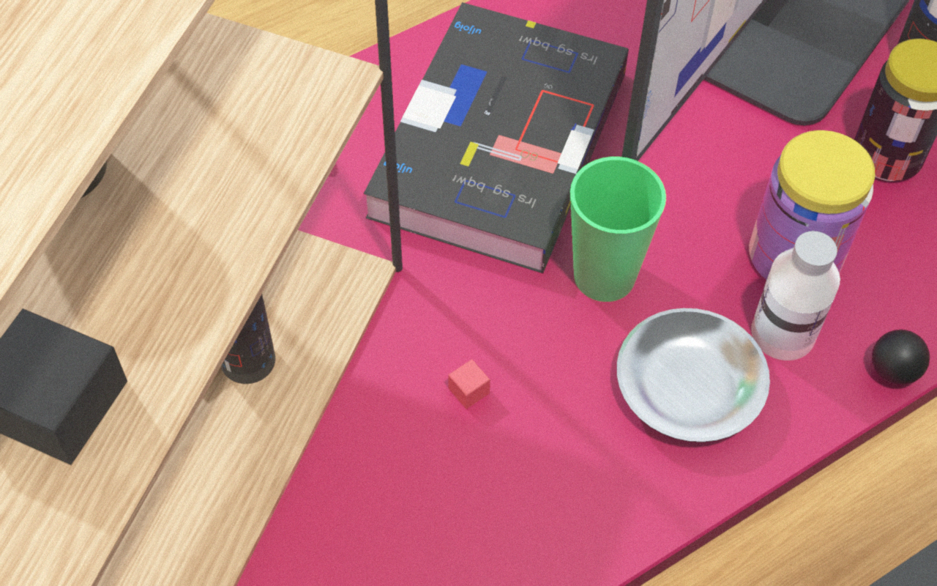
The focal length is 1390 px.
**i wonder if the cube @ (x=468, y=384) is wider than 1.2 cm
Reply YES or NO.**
YES

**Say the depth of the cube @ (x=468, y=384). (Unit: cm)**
105

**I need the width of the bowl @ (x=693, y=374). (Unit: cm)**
11

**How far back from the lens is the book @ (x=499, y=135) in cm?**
116

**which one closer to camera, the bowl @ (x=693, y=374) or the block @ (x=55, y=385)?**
block

